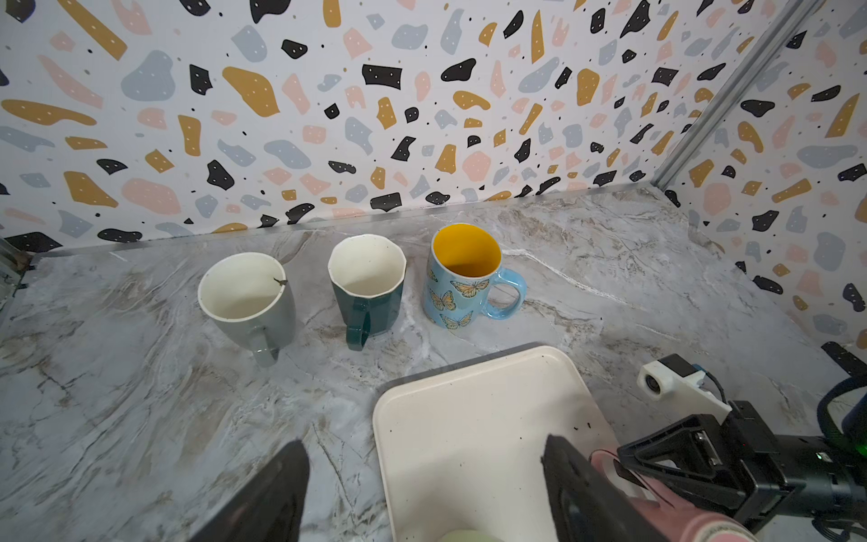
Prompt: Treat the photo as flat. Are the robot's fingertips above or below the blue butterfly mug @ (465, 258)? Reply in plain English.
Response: The robot's fingertips appear below the blue butterfly mug @ (465, 258) in the photo.

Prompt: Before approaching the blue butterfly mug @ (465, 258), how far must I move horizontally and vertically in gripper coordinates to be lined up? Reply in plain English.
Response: To center the blue butterfly mug @ (465, 258) on the tool axis, the gripper moves 54 millimetres right and 66 millimetres down.

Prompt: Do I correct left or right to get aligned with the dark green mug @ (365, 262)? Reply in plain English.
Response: To grasp the dark green mug @ (365, 262), the jaws have to slide left.

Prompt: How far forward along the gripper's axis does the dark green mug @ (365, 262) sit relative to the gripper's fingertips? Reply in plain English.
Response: The dark green mug @ (365, 262) lies ahead of the gripper tips, along the gripper axis, by 287 millimetres.

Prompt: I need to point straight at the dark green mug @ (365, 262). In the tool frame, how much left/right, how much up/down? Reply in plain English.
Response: The sideways and vertical offset from the gripper's axis to the dark green mug @ (365, 262) is 72 millimetres left and 58 millimetres down.

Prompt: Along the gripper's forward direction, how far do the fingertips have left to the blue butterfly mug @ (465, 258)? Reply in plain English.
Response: The forward offset of the blue butterfly mug @ (465, 258) from the gripper's fingertips along the gripper's axis is 316 millimetres.

